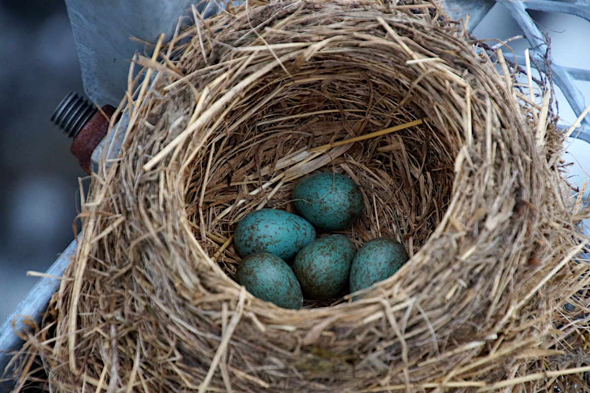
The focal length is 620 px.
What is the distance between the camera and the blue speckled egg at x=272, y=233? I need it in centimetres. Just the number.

22.4

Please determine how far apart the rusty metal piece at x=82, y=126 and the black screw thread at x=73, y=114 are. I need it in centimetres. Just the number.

0.5

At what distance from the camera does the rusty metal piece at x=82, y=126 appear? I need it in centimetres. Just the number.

22.2

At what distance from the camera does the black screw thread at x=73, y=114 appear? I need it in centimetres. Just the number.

22.2

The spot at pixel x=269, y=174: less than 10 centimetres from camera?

No.

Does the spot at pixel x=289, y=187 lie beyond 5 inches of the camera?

Yes.

